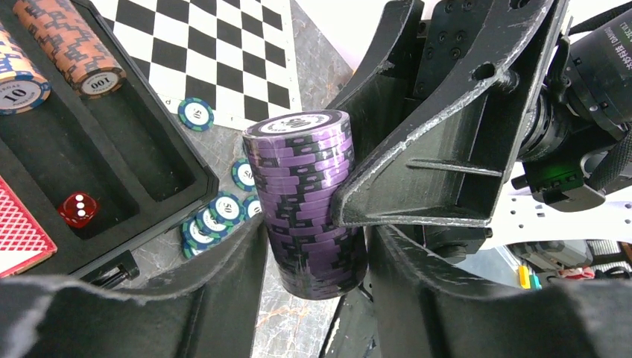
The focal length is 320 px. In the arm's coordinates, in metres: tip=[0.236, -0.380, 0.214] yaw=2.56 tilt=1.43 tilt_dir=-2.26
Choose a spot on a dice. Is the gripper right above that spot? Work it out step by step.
Dice: at (77, 209)
Going straight down, the gripper lands at: (317, 220)
Gap right in the picture ≈ -0.090 m
Gap up in the picture ≈ 0.029 m
Picture right, in the arm's axes = (cos(yaw), sin(yaw)) = (cos(2.56), sin(2.56)) = (-0.836, 0.549)
Picture up, in the arm's axes = (-sin(yaw), cos(yaw)) = (-0.549, -0.836)
Move = gap right × picture right + gap up × picture up = -0.090 × (-0.836, 0.549) + 0.029 × (-0.549, -0.836) = (0.059, -0.074) m
New position = tip + move = (0.236, -0.380) + (0.059, -0.074) = (0.295, -0.454) m
Distance to move = √(0.059² + (-0.074)²) = 0.095 m
Lined up (within 0.02 m)? 0.095 ≥ 0.02, so no
